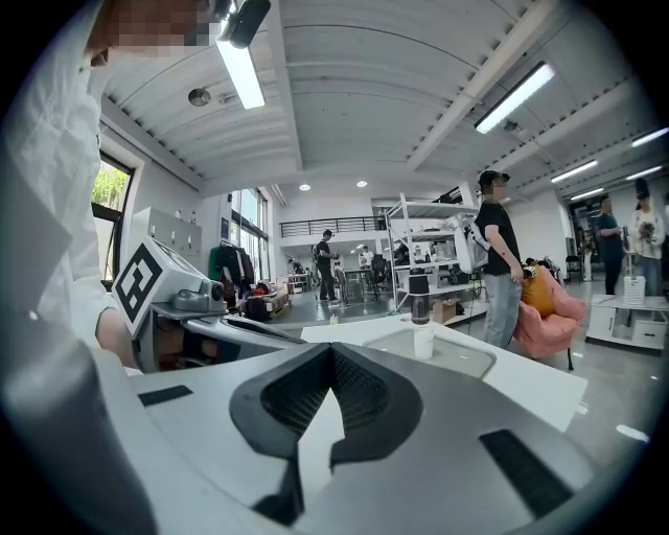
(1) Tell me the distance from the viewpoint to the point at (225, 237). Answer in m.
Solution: 3.229 m
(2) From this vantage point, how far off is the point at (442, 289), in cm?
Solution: 196.7 cm
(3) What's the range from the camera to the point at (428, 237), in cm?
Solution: 220.8 cm
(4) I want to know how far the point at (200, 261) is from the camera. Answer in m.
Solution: 1.866 m
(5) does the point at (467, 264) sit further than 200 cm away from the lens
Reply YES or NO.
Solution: NO
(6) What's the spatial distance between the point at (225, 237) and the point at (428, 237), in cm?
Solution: 411.5 cm
